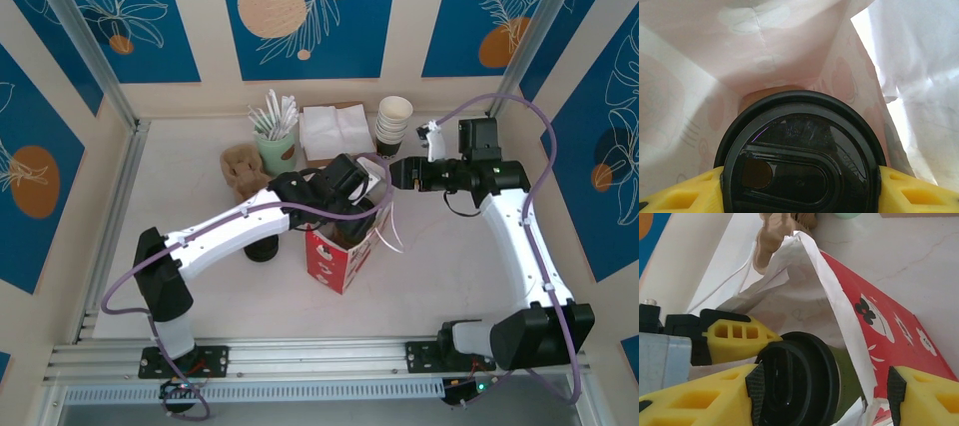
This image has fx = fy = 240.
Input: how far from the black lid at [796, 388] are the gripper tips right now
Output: 9.3 centimetres
